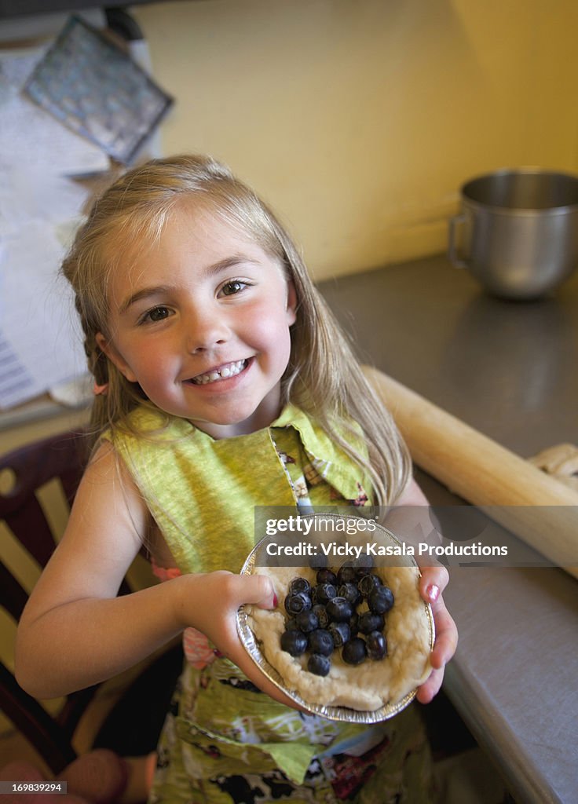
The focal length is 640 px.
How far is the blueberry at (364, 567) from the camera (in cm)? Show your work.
Edge pixels: (363, 554), (362, 578)
Actual size ≈ 2.2 cm
Size in the image = sqrt((363 - 362)^2 + (578 - 554)^2) = 24 px
Depth = focal length * actual size / size in the image = 640 * 2.2 / 24 = 58.7 cm
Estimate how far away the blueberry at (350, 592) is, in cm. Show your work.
Edge pixels: (339, 586), (362, 601)
Actual size ≈ 2.5 cm
Size in the image = sqrt((362 - 339)^2 + (601 - 586)^2) = 27 px
Depth = focal length * actual size / size in the image = 640 * 2.5 / 27 = 59.3 cm
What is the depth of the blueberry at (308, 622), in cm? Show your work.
Edge pixels: (297, 627), (316, 615)
Actual size ≈ 2.0 cm
Size in the image = sqrt((316 - 297)^2 + (627 - 615)^2) = 22 px
Depth = focal length * actual size / size in the image = 640 * 2.0 / 22 = 58.2 cm
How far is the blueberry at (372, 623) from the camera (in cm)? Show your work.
Edge pixels: (357, 623), (384, 623)
Actual size ≈ 2.4 cm
Size in the image = 384 - 357 = 27 px
Depth = focal length * actual size / size in the image = 640 * 2.4 / 27 = 56.9 cm
